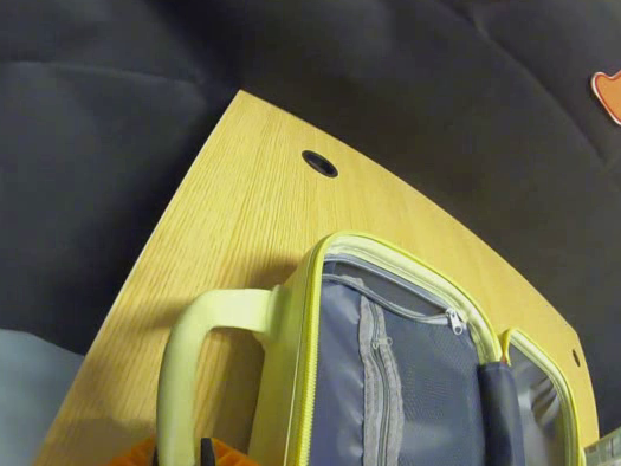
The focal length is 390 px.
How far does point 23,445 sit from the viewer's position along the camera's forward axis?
472mm

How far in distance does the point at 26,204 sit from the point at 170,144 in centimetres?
25.8

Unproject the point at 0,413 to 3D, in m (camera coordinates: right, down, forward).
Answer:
(-0.612, 0.418, 0.493)

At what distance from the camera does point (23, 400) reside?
54.2 cm

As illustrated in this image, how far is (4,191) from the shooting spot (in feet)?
1.443

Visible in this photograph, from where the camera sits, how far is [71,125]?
1.416 feet

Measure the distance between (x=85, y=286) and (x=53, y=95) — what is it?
15.73 inches

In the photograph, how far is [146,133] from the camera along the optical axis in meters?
0.479

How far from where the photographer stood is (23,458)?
0.452 meters

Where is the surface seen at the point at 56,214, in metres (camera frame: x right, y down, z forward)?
(-0.393, -0.045, 0.497)

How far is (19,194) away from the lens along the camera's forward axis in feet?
1.489

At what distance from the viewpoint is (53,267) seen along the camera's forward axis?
55.0 cm

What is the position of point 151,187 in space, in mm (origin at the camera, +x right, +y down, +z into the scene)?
(-231, -82, 525)

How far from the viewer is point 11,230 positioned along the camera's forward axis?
19.01 inches
